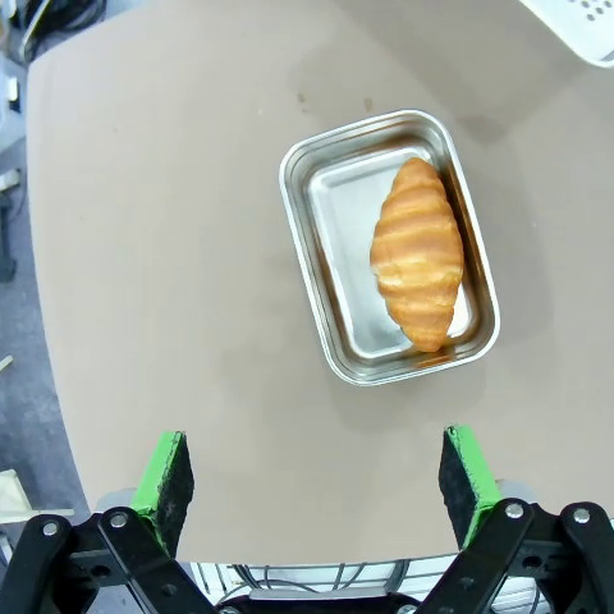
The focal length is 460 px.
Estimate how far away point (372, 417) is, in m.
0.385
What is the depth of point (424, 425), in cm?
37.6
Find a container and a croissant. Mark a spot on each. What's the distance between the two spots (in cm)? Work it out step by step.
Container: pixel (339, 173), depth ≈ 37.0 cm
Croissant: pixel (416, 256), depth ≈ 32.2 cm
Offset in the image plane ≈ 9.0 cm
Depth offset = 37.0 - 32.2 = 4.8 cm
Total distance = √(offset in the image plane² + depth offset²) = √(9.0² + 4.8²) = 10.2 cm
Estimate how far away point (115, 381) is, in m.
0.441
